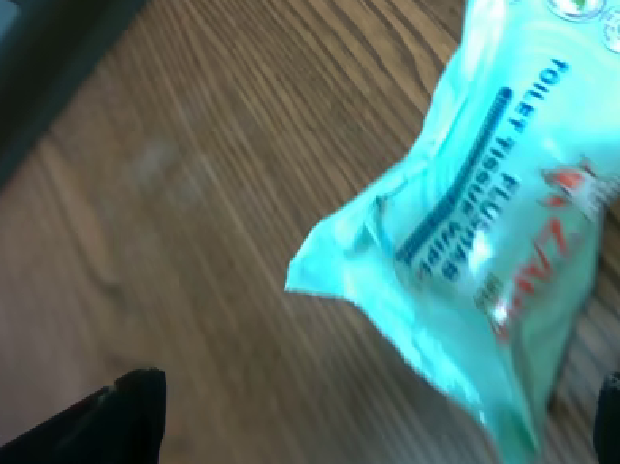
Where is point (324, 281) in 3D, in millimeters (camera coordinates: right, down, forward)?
(5, 14, 148)

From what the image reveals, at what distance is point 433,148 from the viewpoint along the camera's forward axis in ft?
0.426

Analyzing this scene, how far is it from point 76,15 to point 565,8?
0.669ft

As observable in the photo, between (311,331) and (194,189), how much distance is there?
7.9cm

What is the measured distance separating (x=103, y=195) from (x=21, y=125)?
0.062m

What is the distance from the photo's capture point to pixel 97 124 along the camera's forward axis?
0.837 feet

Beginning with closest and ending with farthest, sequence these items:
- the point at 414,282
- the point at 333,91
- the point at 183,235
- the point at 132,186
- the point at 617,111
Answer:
the point at 617,111, the point at 414,282, the point at 333,91, the point at 183,235, the point at 132,186

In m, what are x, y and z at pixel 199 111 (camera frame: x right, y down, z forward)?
(-0.045, -0.050, 0.218)

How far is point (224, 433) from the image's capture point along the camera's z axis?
186 mm

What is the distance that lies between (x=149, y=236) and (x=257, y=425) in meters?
0.091

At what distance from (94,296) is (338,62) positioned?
14.5 centimetres

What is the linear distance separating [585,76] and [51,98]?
0.245 metres

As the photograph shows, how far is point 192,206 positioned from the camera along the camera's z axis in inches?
8.33

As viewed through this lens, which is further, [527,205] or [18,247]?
[18,247]

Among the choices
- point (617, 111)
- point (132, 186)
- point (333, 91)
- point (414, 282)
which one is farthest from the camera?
point (132, 186)

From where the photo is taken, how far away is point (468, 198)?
115mm

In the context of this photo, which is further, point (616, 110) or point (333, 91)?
point (333, 91)

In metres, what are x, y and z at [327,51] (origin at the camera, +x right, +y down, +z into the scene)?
(0.007, -0.066, 0.186)

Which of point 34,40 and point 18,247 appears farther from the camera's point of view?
point 18,247

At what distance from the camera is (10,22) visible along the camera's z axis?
21.4 cm

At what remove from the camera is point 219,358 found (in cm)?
19.2

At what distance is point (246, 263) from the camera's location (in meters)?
0.192

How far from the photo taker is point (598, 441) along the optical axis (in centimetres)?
8.9
